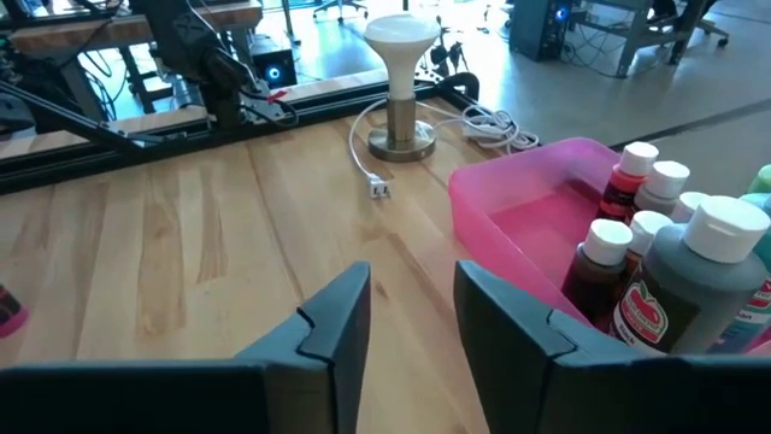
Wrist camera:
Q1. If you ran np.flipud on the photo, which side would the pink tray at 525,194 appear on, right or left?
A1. right

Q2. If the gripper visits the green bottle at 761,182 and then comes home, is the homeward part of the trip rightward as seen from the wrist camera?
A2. no

